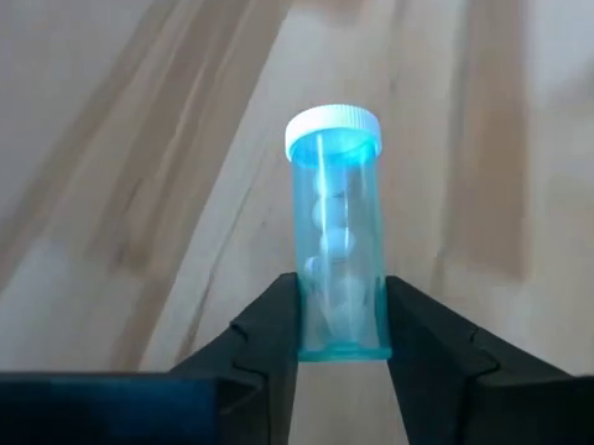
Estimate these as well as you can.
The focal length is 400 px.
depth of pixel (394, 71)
Maybe 7.2 in.
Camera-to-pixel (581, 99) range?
Approximately 8.2 in.
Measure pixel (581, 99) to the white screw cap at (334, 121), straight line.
approx 7.2 in
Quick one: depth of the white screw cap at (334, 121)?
The depth is 3.9 in.
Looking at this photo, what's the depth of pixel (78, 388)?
Its depth is about 1.4 in.
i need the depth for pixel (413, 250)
I'd say 5.9 in.
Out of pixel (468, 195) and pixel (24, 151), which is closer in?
Pixel (24, 151), I think.
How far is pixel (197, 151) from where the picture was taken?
It's roughly 5.8 in from the lens.
